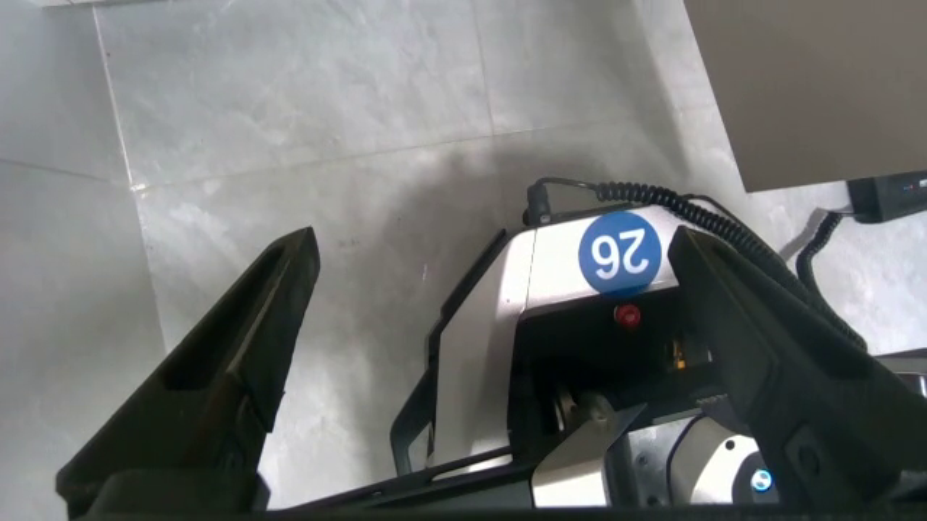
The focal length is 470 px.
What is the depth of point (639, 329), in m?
0.541
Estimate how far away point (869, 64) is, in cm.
46.5
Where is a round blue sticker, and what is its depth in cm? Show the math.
Position in the image: (619, 245)
Edge pixels: (619, 213), (619, 291)
Span in the image = 291 − 213 = 78 px
Actual span ≈ 8.8 cm
Distance from the camera = focal length × actual span ÷ span in the image = 470 × 8.8 ÷ 78 = 53.0 cm
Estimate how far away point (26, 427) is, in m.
0.462
